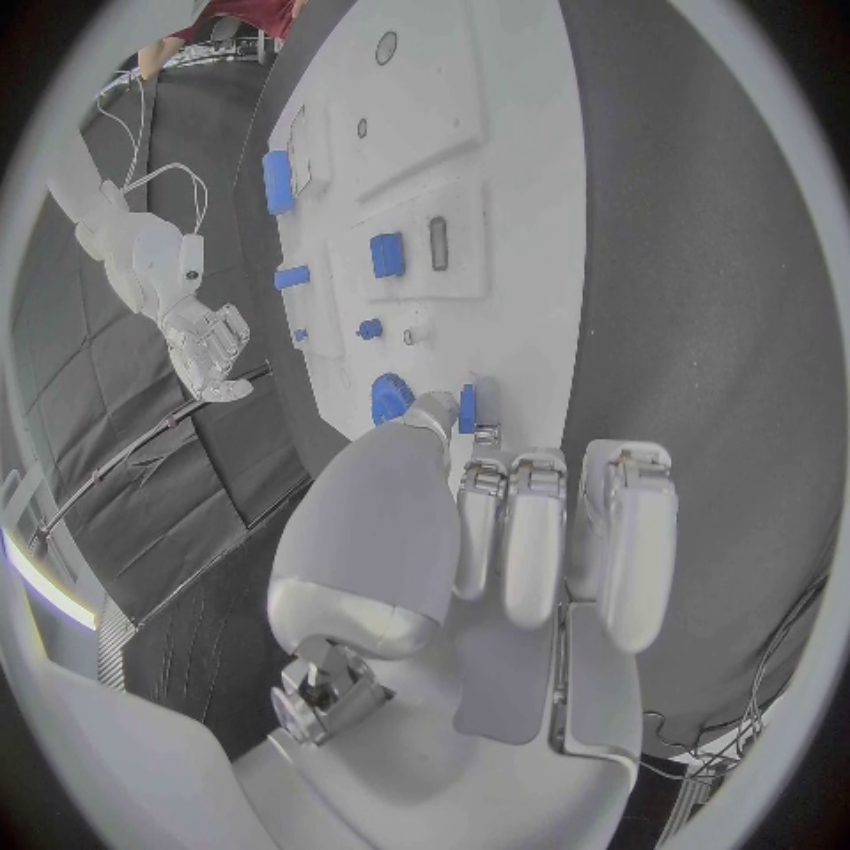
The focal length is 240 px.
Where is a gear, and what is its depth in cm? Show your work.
Position in the image: (392, 399)
Edges: (371, 403), (409, 388)
Size in pixels = √((409 − 371)² + (403 − 388)²) = 41 px
Real size ≈ 3.5 cm
Depth = focal length × real size / size in pixels = 240 × 3.5 / 41 = 20.5 cm
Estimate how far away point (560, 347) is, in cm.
10.6
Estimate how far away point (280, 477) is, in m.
1.14
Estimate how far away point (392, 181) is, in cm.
12.5
